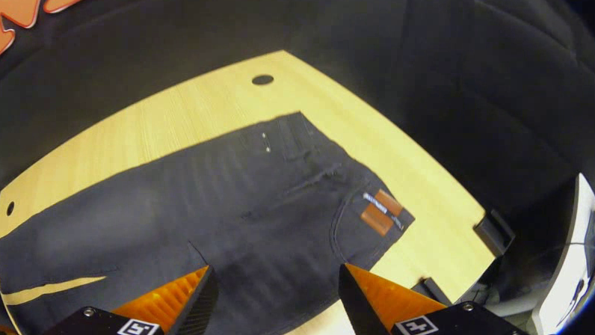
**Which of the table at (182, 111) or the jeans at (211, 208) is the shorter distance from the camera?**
That would be the jeans.

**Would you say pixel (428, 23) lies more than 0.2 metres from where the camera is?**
Yep

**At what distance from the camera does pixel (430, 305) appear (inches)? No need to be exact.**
3 inches.

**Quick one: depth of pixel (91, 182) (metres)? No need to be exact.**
0.37 metres from the camera.

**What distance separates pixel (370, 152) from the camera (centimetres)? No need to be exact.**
It's 39 centimetres away.

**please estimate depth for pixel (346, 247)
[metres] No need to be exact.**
Maybe 0.27 metres.

